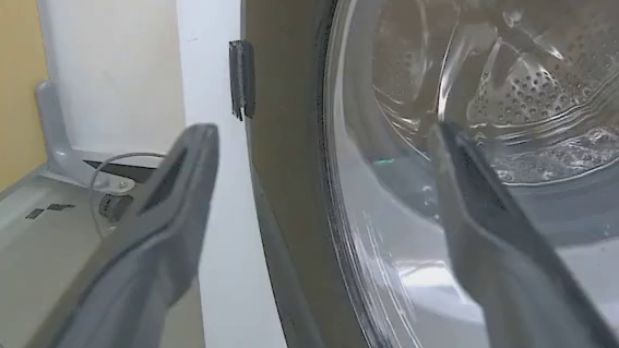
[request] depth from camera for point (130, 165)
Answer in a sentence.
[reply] The z-distance from the camera to point (130, 165) is 1.175m.
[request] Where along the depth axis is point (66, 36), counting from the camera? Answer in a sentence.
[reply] Seen from the camera, point (66, 36) lies at a depth of 1.061m.
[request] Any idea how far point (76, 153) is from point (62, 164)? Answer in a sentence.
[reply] In the real scene, point (76, 153) and point (62, 164) are separated by 0.070m, point to point.
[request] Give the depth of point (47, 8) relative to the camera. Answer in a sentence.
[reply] From the lens, point (47, 8) is about 1.036m away.
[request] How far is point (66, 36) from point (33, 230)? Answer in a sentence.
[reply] The 3D distance between point (66, 36) and point (33, 230) comes to 0.386m.
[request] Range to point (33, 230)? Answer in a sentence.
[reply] From where the picture was taken, point (33, 230) is about 1.068m away.
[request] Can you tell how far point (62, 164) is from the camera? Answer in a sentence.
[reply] The scene depth at point (62, 164) is 1.129m.
